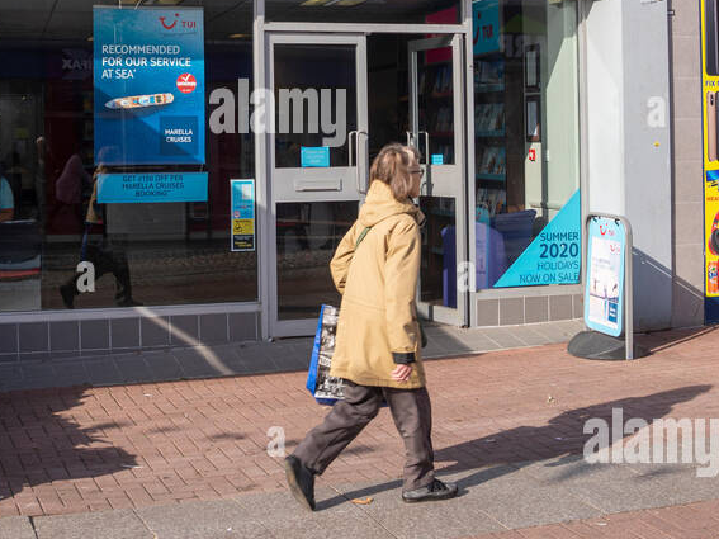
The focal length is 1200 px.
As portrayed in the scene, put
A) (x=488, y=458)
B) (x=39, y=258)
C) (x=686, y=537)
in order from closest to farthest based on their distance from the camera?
(x=686, y=537)
(x=488, y=458)
(x=39, y=258)

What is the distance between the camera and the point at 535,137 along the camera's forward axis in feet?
34.8

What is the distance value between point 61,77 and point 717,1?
5.72 metres

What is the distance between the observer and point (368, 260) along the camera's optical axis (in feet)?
19.1

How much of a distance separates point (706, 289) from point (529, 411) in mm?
3408

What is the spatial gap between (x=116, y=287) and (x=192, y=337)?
713 millimetres

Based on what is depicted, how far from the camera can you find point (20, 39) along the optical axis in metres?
8.82

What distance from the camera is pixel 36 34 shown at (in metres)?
8.85

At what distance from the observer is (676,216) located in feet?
34.4

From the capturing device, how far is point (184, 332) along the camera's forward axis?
368 inches

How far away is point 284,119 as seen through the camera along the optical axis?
9524mm

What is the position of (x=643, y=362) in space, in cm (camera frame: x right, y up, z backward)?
(214, -69, -932)

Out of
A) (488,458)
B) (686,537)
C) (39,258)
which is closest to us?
(686,537)

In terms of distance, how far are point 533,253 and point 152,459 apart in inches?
185

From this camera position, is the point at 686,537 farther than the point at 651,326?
No

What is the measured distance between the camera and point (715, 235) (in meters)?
10.6

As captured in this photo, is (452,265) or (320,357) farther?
(452,265)

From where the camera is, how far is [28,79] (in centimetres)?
885

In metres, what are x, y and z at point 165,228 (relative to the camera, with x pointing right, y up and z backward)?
(-1.51, 0.32, -9.25)

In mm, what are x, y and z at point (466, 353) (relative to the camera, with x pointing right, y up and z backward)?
(839, -656, -9706)

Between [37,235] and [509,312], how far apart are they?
4014 mm

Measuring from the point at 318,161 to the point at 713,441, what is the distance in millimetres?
3942

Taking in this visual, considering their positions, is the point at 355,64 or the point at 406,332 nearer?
the point at 406,332
